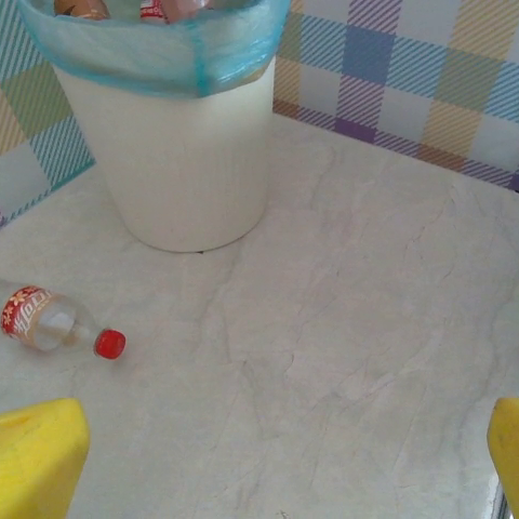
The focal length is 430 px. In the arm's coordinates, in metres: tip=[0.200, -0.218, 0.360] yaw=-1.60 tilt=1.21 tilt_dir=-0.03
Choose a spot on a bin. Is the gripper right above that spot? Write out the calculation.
Bin: at (177, 151)
Going straight down, the gripper lands: below the image
Gap right in the image ~ -0.112 m
Gap up in the image ~ 0.356 m
Image right, in the arm's axes = (cos(yaw), sin(yaw)) = (cos(-1.60), sin(-1.60)) = (-0.029, -1.000)
Image up, in the arm's axes = (-sin(yaw), cos(yaw)) = (1.000, -0.029)
Move = gap right * image right + gap up * image up = -0.112 * (-0.029, -1.000) + 0.356 * (1.000, -0.029) = (0.359, 0.102) m
Goal = tip + move = (0.200, -0.218) + (0.359, 0.102) = (0.559, -0.116) m
Length of the move = sqrt(0.359**2 + 0.102**2) = 0.373 m
Lined up (within 0.02 m)? 0.373 >= 0.02, so no
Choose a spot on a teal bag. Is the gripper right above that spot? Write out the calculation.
Teal bag: at (215, 54)
Going straight down, the gripper lands: below the image
Gap right in the image ~ -0.061 m
Gap up in the image ~ 0.352 m
Image right, in the arm's axes = (cos(yaw), sin(yaw)) = (cos(-1.60), sin(-1.60)) = (-0.029, -1.000)
Image up, in the arm's axes = (-sin(yaw), cos(yaw)) = (1.000, -0.029)
Move = gap right * image right + gap up * image up = -0.061 * (-0.029, -1.000) + 0.352 * (1.000, -0.029) = (0.354, 0.051) m
Goal = tip + move = (0.200, -0.218) + (0.354, 0.051) = (0.554, -0.167) m
Length of the move = sqrt(0.354**2 + 0.051**2) = 0.358 m
Lined up (within 0.02 m)? 0.358 >= 0.02, so no
